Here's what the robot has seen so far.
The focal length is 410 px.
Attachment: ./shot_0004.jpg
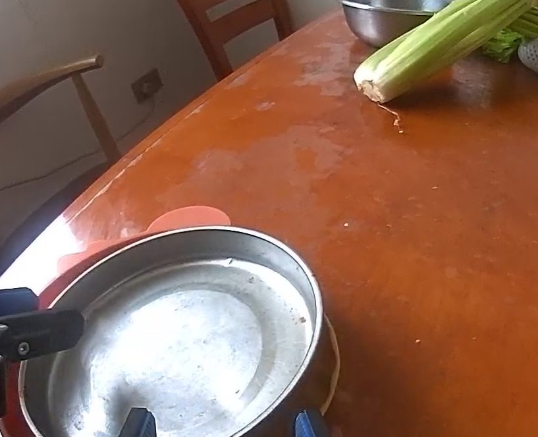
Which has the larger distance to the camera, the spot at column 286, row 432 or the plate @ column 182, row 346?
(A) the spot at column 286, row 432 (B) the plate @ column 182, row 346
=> B
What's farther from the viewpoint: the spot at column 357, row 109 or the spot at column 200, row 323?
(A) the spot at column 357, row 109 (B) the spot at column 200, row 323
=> A
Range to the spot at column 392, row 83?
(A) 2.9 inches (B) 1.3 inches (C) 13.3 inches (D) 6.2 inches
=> C
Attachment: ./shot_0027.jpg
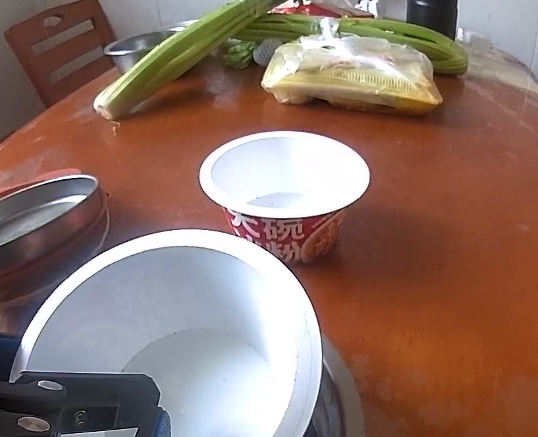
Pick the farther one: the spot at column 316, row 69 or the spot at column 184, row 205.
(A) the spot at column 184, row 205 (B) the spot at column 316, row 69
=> B
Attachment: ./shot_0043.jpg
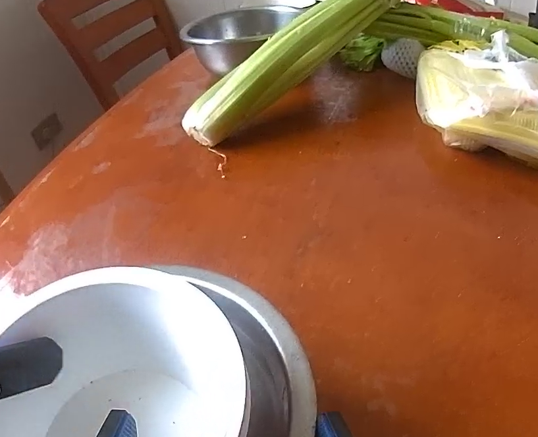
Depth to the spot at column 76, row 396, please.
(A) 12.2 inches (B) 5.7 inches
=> B
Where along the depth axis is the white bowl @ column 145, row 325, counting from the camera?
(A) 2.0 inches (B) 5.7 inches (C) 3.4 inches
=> B
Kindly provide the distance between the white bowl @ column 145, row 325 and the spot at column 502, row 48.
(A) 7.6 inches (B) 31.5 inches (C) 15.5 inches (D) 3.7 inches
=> C
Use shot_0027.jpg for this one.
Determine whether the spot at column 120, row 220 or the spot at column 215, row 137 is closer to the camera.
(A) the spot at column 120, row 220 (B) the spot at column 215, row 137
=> A
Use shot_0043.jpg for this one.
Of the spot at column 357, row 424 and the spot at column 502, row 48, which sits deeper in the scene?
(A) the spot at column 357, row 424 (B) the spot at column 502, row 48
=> B
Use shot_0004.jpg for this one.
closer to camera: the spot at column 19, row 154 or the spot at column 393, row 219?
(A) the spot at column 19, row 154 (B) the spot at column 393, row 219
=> B
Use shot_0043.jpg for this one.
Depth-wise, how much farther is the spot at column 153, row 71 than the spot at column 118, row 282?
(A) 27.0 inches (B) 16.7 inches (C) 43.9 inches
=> C
